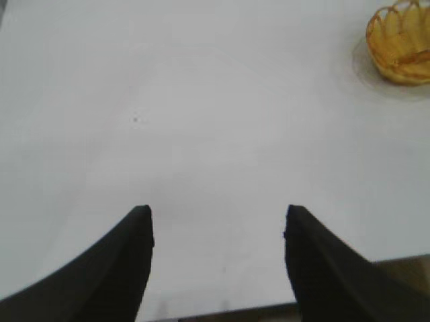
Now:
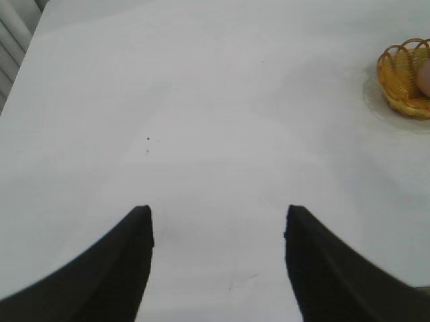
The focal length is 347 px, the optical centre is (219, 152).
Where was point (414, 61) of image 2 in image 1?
[404, 24]
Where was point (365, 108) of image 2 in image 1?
[354, 76]
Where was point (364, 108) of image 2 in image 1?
[353, 76]
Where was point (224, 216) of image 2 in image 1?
[215, 196]
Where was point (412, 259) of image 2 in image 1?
[400, 229]
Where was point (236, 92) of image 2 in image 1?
[221, 64]
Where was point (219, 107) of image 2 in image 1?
[204, 82]
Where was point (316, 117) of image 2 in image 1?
[304, 88]
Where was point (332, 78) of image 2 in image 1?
[320, 44]
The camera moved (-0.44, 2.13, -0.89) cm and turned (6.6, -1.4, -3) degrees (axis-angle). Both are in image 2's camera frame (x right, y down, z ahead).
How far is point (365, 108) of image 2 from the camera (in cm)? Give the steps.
Match in image 1: (354, 76)
Lens distortion: small
Corrected for the turn = (354, 76) rotated by (-6.6, 1.4, 3) degrees = (364, 124)
Shift in y = 124 - 108 = 16 px
Pixels from centre = 124 - 152 = -28 px
Depth = (focal length · move down - pixels from centre · move ahead) / shift = (347 · 2.13 - (-28) · (-0.89)) / 16 = (739.11 - 24.92) / 16 = 714.19 / 16 = 44.6 cm
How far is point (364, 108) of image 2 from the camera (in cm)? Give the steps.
Match in image 1: (353, 76)
Lens distortion: small
Corrected for the turn = (353, 76) rotated by (-6.6, 1.4, 3) degrees = (363, 124)
Shift in y = 124 - 108 = 16 px
Pixels from centre = 124 - 152 = -28 px
Depth = (focal length · move down - pixels from centre · move ahead) / shift = (347 · 2.13 - (-28) · (-0.89)) / 16 = (739.11 - 24.92) / 16 = 714.19 / 16 = 44.6 cm
